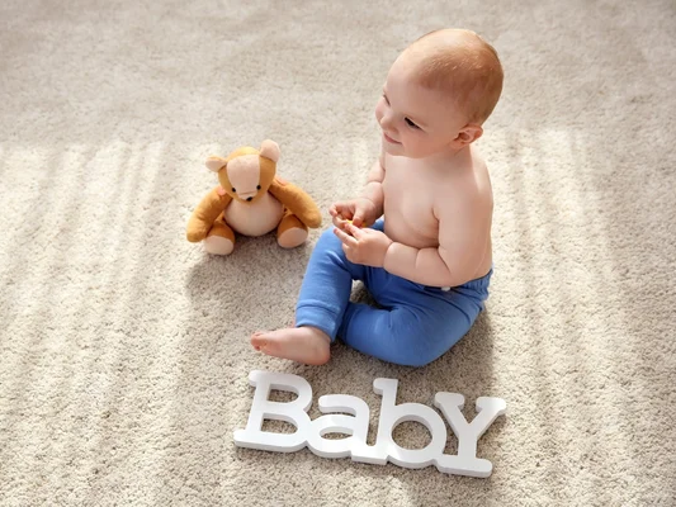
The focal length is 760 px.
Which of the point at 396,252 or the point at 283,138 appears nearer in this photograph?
the point at 396,252

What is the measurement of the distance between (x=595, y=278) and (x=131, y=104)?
96 centimetres

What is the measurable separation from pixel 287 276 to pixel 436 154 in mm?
375

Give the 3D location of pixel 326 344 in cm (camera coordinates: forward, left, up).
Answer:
(113, 2, -14)

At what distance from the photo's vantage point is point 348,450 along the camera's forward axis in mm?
1050

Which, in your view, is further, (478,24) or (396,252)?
(478,24)

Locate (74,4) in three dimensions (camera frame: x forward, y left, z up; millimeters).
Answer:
(1757, 616, 582)

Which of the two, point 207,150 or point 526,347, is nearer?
point 526,347

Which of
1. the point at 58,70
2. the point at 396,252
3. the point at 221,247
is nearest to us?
the point at 396,252

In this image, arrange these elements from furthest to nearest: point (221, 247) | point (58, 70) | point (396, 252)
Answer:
point (58, 70) > point (221, 247) > point (396, 252)

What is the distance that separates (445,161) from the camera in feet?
3.33

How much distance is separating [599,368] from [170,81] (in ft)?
3.33

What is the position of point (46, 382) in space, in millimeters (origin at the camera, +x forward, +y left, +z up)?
(1131, 439, -194)

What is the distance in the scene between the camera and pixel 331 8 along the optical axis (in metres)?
1.74

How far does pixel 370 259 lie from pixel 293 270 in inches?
8.8

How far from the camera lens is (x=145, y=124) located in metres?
1.50

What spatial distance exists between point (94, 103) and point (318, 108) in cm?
46

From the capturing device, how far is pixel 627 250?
1293 millimetres

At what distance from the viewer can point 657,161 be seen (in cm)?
142

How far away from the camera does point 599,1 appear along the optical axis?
1737 millimetres

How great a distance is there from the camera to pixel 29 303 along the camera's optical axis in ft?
4.01

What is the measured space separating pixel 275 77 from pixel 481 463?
0.92m

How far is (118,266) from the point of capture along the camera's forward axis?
1.27 m
